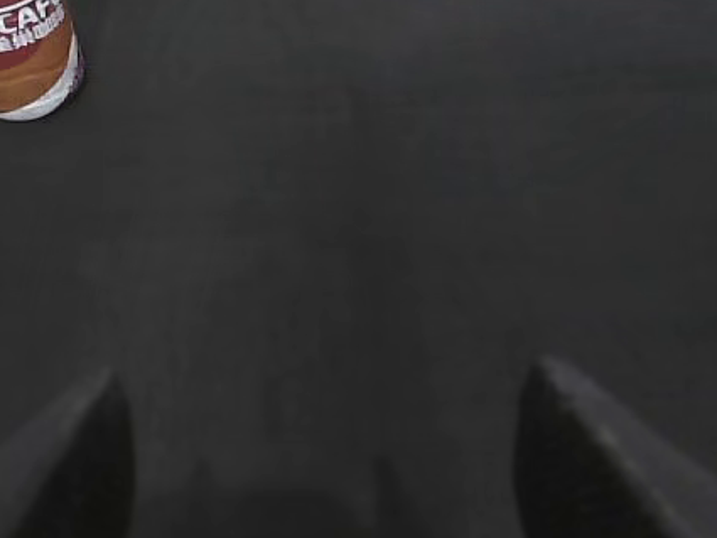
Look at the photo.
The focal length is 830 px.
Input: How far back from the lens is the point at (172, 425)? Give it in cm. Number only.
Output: 27.3
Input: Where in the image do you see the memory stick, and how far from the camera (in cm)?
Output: Not in frame.
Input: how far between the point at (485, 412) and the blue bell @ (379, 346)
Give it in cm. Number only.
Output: Not visible.
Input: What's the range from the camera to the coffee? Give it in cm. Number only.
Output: 30.1
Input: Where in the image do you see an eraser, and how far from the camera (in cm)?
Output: Can't see any eraser.
